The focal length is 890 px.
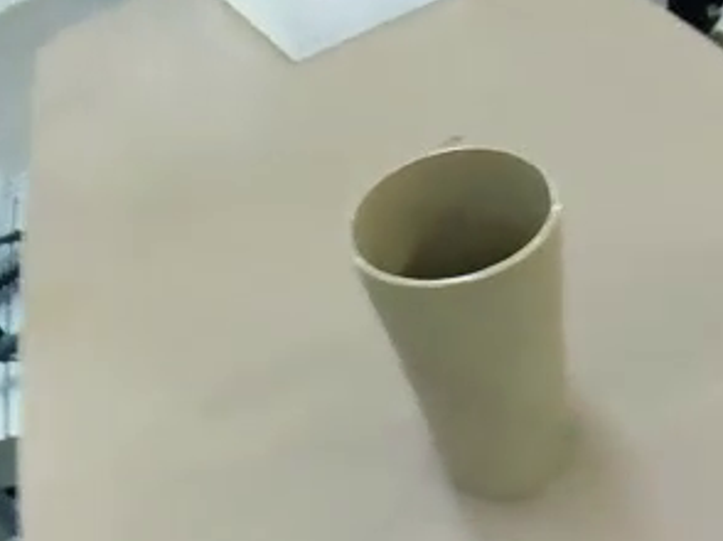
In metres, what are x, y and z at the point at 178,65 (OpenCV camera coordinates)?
(-0.192, -0.216, 0.911)

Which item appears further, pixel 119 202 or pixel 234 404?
pixel 119 202

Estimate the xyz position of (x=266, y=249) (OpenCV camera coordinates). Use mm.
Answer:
(-67, -15, 632)

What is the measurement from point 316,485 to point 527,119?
1.114ft

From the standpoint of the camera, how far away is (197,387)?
54.7 centimetres

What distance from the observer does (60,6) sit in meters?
3.656

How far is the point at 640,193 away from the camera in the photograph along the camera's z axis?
572 millimetres

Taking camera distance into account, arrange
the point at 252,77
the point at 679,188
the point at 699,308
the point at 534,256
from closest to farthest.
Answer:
the point at 534,256
the point at 699,308
the point at 679,188
the point at 252,77

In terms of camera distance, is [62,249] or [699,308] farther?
[62,249]

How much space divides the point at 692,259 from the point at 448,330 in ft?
0.803

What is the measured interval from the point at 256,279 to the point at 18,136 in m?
2.428

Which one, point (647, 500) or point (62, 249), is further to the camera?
point (62, 249)

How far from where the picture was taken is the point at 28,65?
10.609ft

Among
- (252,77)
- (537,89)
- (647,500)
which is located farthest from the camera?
(252,77)

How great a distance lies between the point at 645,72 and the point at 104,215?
455 millimetres

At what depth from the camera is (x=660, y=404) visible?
44.6 centimetres

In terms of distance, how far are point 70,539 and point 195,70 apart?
1.766 feet

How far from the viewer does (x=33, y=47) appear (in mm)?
3351

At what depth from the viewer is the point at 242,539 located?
45.4 centimetres

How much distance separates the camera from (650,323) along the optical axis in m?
0.489

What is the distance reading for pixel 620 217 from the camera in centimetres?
56.2

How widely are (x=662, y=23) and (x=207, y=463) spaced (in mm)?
529

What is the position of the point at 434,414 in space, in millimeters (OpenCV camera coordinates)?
(32, 64, 395)
